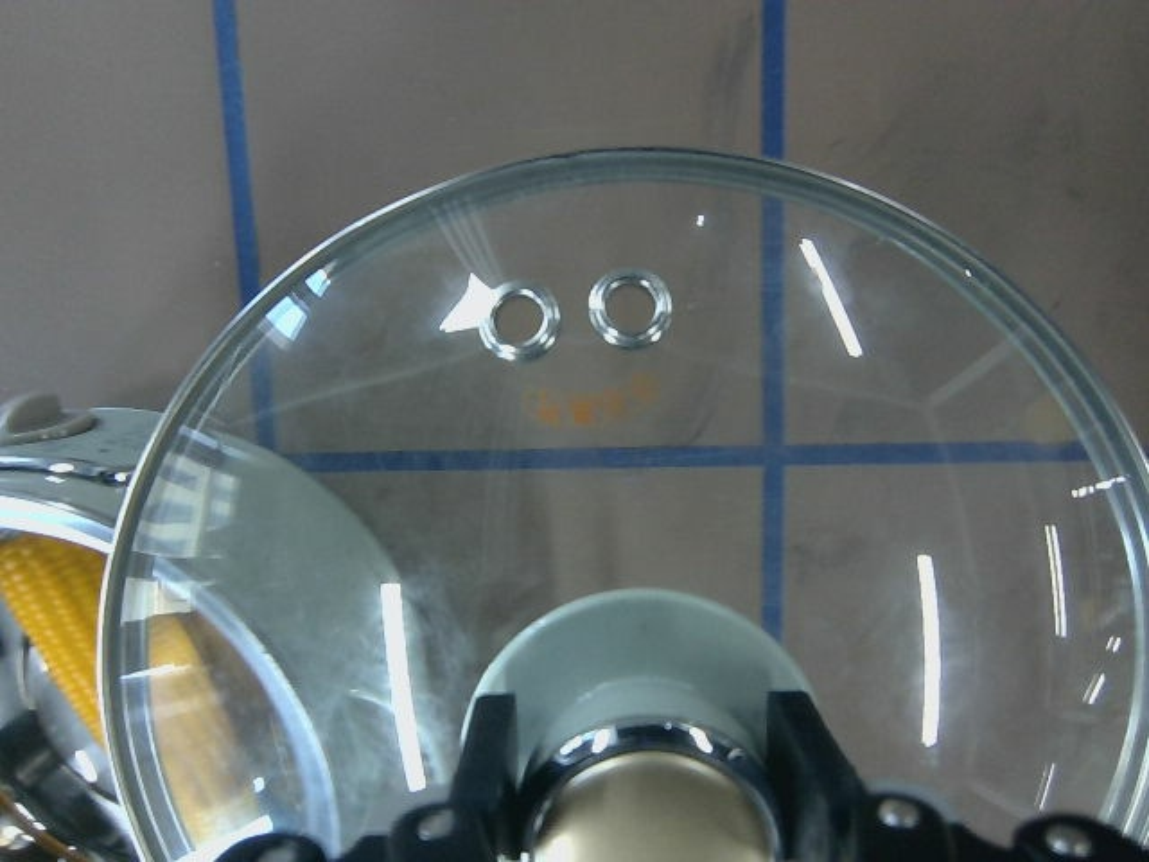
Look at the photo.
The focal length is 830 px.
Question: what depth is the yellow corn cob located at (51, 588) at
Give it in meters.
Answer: approx. 0.329 m

